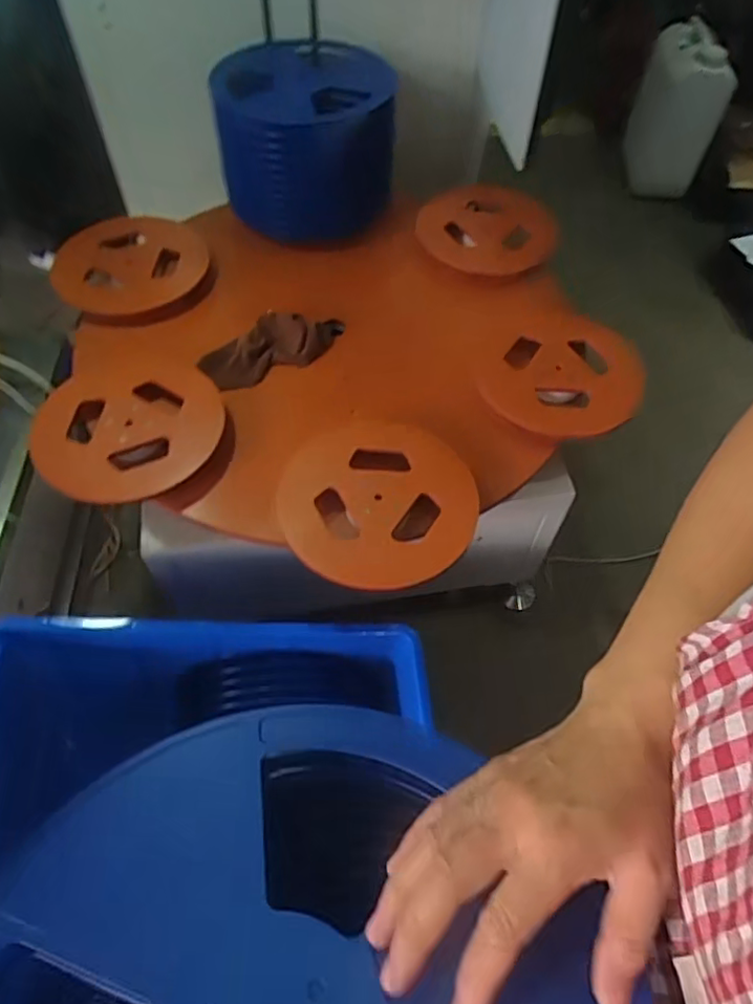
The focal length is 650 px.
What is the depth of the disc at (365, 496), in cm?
91.3
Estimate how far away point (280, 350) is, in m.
1.089
